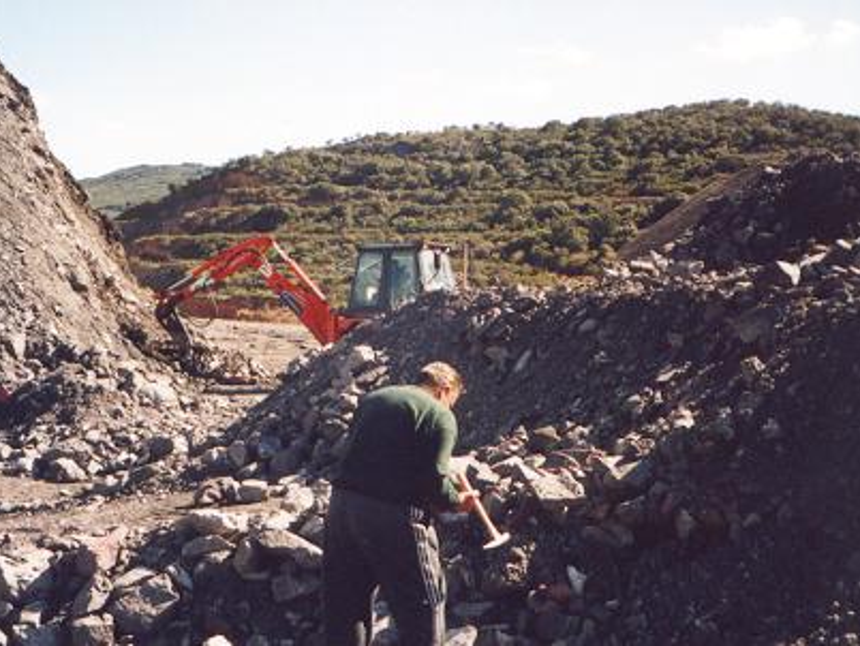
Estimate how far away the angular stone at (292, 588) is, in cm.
540.2
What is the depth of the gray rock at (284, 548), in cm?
550.8
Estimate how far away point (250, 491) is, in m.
7.273
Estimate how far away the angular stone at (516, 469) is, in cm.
570.1
